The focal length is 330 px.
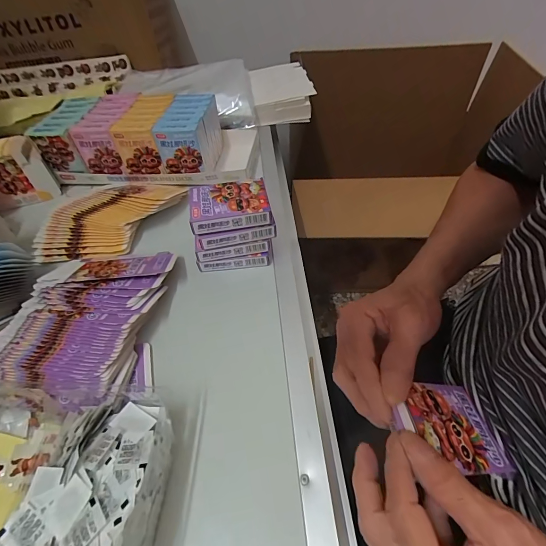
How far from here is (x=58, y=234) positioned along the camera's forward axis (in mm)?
458

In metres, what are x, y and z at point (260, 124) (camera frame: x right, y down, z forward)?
(-0.027, -0.303, 0.668)

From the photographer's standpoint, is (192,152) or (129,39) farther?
(129,39)

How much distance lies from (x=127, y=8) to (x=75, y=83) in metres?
0.20

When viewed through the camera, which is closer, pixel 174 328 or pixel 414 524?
pixel 414 524

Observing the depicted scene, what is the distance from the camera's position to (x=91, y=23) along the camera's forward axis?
28.66 inches

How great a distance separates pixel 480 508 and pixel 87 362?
322 mm

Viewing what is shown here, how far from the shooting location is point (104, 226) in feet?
1.49

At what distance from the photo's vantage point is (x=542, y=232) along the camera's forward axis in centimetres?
22.1

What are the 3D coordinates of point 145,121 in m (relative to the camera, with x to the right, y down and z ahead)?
(-0.197, -0.235, 0.505)

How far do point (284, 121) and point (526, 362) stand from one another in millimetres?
618

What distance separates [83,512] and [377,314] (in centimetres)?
25.7

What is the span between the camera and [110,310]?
13.71 inches

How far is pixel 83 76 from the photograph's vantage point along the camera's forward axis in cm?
73.4

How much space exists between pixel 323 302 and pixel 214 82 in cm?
79.0

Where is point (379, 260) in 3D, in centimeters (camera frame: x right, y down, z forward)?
(33.8, -3.8, 102.9)

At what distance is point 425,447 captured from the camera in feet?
0.69

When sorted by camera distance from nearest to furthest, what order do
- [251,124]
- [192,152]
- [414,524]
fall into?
[414,524] → [192,152] → [251,124]

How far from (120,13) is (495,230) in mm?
865

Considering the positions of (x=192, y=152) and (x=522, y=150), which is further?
(x=192, y=152)

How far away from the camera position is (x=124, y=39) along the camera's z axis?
2.621 feet

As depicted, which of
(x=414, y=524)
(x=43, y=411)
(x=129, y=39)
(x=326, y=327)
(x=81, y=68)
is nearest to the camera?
(x=414, y=524)

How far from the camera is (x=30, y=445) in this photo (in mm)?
291
